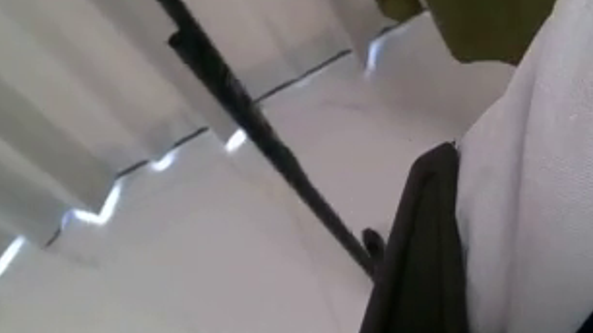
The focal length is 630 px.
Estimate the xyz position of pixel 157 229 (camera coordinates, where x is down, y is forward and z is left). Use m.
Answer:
(0.158, 1.643, 0.331)

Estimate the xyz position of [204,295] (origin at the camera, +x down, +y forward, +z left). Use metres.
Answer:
(0.290, 1.464, 0.197)

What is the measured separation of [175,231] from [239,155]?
245mm

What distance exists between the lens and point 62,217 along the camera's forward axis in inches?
70.75

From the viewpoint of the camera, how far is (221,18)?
1596mm

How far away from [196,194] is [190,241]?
13.6 cm

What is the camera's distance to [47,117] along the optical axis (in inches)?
64.45

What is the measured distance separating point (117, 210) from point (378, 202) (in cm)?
72.9

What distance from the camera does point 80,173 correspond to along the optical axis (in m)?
1.728

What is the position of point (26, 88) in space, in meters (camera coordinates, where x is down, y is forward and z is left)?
(-0.177, 1.568, 0.601)

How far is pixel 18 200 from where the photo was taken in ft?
5.637

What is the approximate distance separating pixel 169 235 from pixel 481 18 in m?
1.029

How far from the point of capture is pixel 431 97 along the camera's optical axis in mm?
1514

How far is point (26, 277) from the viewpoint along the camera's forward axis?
1.742 meters

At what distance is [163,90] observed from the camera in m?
1.659

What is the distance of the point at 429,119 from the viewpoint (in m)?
1.477

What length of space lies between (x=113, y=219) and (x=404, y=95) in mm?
813

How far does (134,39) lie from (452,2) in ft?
2.988
